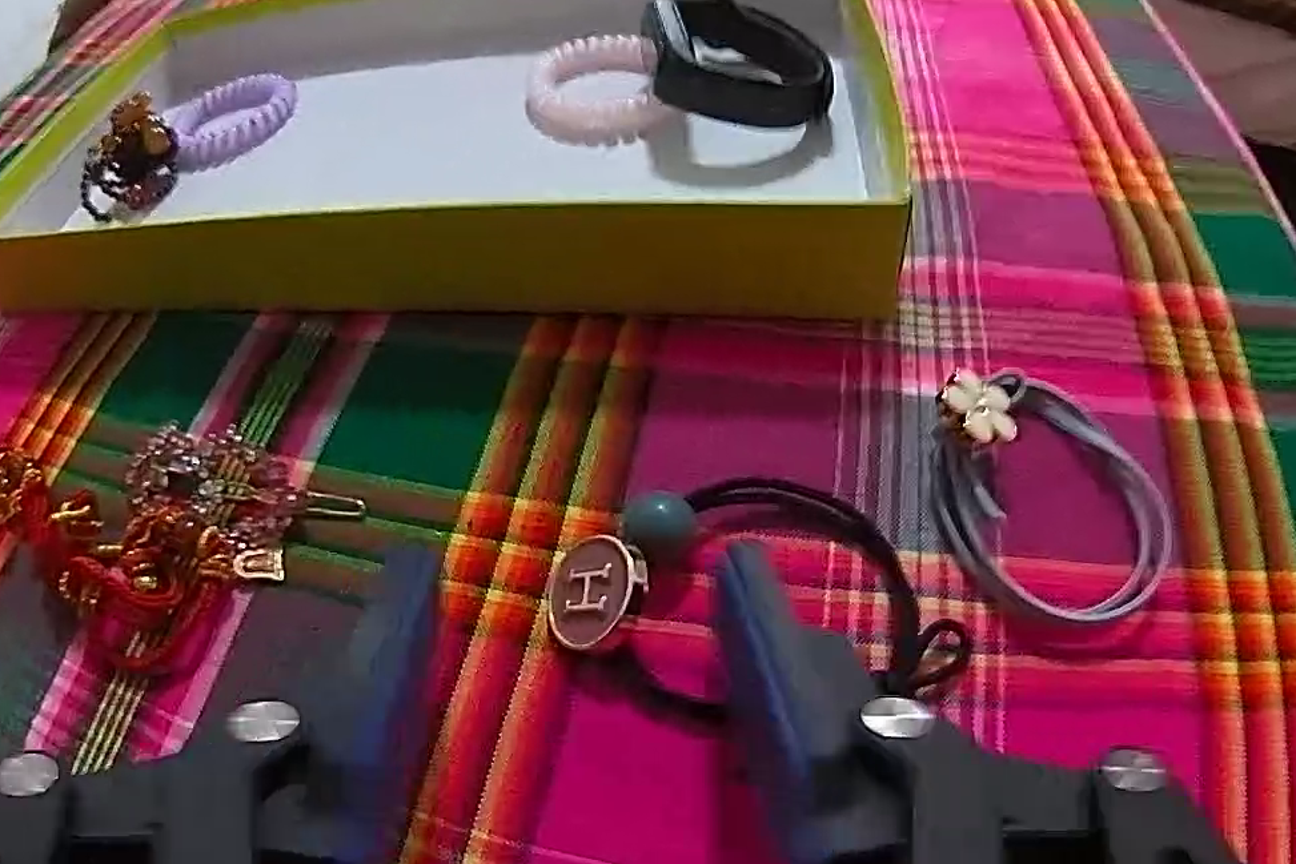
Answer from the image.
the round charm at (594, 585) breadth = 20mm
Euclidean distance the teal bead at (661, 525) to the round charm at (594, 585) = 15mm
